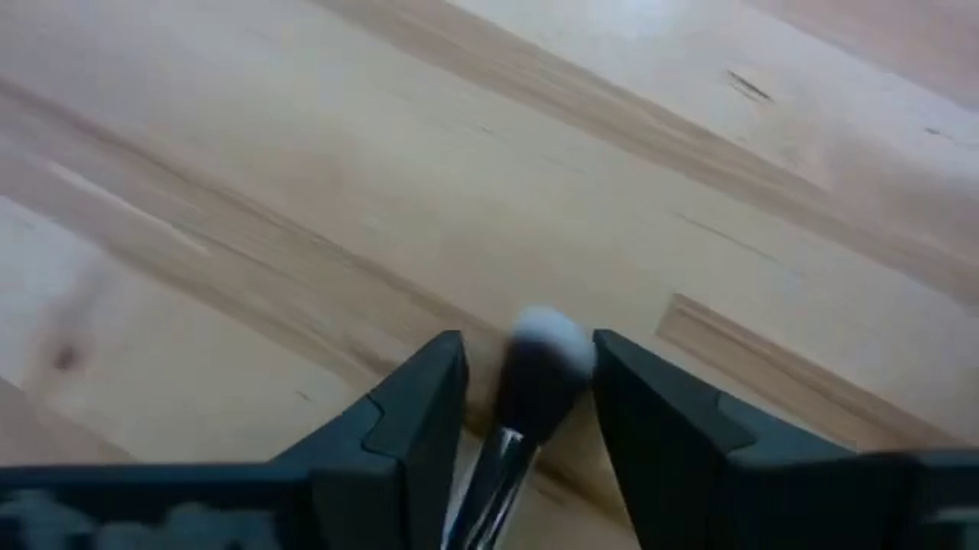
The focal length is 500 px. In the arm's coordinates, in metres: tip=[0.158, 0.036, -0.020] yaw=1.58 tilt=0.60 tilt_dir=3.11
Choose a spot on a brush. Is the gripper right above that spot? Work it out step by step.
Brush: at (539, 364)
Going straight down, the gripper lands at: (534, 354)
Offset right in the image ~ 0.000 m
Offset up in the image ~ -0.003 m
Image right, in the arm's axes = (cos(yaw), sin(yaw)) = (cos(1.58), sin(1.58)) = (-0.009, 1.000)
Image up, in the arm's axes = (-sin(yaw), cos(yaw)) = (-1.000, -0.009)
Move = offset right * image right + offset up * image up = 0.000 * (-0.009, 1.000) + (-0.003) * (-1.000, -0.009) = (0.003, 0.000) m
Goal = tip + move = (0.158, 0.036) + (0.003, 0.000) = (0.161, 0.036) m
Distance to move = sqrt(0.003**2 + 0.000**2) = 0.003 m
Lined up (within 0.02 m)? 0.003 < 0.02, so yes
